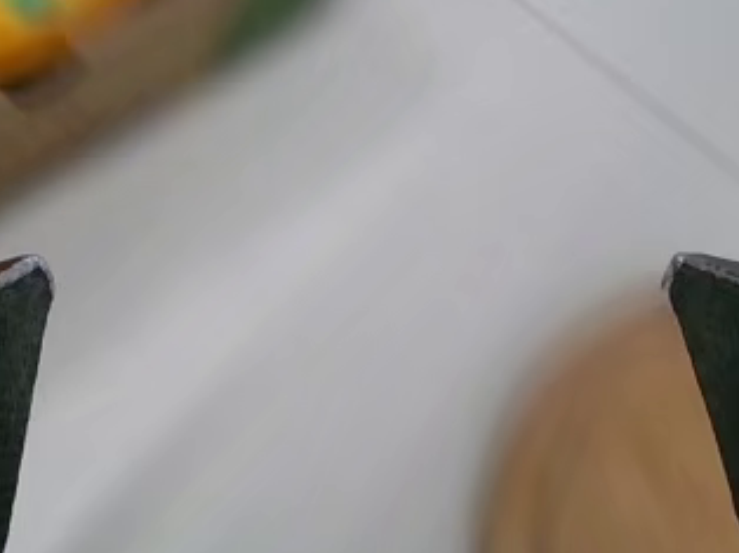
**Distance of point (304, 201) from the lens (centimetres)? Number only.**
24.5

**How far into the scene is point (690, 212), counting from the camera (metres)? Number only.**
0.292

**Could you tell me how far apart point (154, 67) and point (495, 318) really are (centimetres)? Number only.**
11.1

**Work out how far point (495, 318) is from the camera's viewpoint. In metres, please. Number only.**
0.248

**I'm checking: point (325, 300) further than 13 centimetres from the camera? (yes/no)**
Yes.

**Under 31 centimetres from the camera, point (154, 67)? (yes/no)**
Yes.

